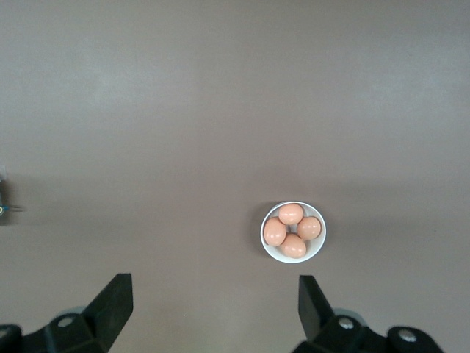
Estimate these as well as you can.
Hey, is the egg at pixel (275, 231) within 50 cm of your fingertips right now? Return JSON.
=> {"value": true}
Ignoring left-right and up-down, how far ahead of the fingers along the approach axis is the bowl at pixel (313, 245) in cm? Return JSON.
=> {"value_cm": 35.4}
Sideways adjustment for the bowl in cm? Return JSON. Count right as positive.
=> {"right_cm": 15.8}
